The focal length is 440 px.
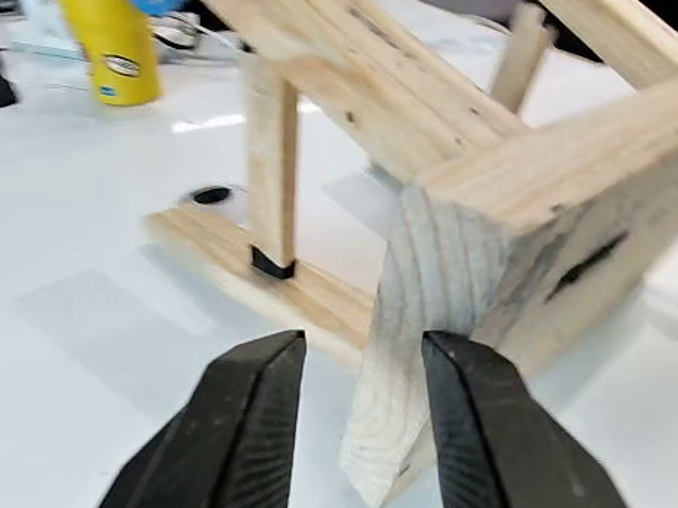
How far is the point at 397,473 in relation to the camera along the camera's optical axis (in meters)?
0.142

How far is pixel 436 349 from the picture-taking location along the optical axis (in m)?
0.085

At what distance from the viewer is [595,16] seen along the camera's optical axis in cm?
24.8

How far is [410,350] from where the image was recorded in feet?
0.353

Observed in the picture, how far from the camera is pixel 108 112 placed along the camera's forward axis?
1.591 feet

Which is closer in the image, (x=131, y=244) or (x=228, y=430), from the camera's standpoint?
(x=228, y=430)

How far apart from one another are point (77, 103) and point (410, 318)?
518 millimetres

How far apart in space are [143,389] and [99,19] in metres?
0.387

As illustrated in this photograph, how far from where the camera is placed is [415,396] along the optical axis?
112 millimetres

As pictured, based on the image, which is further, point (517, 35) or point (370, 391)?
point (517, 35)

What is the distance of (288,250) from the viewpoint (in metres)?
0.250

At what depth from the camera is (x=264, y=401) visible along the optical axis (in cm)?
6.9

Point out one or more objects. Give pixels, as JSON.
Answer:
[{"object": "short crossbar", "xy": [270, 151]}]

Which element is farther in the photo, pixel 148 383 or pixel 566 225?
pixel 148 383

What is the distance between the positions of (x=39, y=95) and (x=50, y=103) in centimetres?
3.3

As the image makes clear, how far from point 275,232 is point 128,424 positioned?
4.63 inches

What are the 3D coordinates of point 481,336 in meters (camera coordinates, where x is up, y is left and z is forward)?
(-0.019, -0.033, 0.097)

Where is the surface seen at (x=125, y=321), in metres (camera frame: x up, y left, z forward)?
(-0.039, 0.120, 0.251)
